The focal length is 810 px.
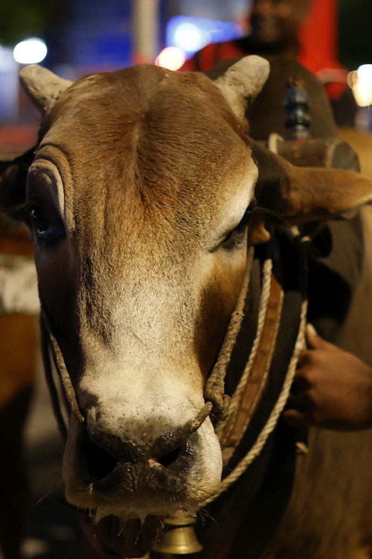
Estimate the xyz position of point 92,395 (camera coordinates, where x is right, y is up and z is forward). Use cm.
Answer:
(-15, -19, 133)

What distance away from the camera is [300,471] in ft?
6.55

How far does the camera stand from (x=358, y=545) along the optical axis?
213 cm

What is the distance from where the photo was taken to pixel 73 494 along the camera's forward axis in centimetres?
140

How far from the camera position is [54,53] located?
3517 centimetres

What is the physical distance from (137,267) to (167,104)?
38 cm

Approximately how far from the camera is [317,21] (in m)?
9.44

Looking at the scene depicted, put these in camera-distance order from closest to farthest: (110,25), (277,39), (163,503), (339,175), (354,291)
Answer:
1. (163,503)
2. (339,175)
3. (354,291)
4. (277,39)
5. (110,25)

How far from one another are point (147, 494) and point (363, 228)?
1.16 m

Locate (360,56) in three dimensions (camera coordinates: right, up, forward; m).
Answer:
(8.81, 11.23, 40.90)

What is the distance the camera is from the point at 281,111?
2.24m

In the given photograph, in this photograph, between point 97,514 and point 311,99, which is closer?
point 97,514

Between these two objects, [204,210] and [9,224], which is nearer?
[204,210]

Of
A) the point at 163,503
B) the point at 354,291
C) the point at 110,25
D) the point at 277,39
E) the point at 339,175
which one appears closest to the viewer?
the point at 163,503

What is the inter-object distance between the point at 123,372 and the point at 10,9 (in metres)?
27.7

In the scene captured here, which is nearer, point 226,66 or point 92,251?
point 92,251

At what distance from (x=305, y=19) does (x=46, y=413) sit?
3.71m

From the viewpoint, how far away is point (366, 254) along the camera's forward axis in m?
2.26

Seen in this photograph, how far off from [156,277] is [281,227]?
0.57 metres

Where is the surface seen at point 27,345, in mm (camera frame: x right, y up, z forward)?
(-737, -307, 3769)

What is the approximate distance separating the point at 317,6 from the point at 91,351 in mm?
8779

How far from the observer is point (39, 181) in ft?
5.20

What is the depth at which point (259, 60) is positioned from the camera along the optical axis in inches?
69.8
